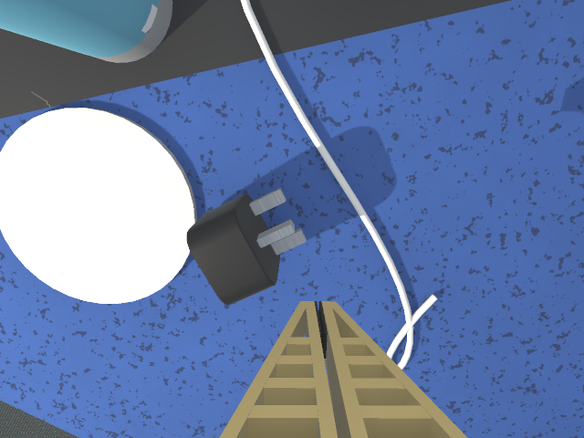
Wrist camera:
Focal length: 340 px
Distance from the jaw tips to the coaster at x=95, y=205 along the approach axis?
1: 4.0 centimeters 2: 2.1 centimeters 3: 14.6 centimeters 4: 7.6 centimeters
4
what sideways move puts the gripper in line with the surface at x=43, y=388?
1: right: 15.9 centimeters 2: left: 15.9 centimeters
2
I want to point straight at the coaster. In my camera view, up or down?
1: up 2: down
1
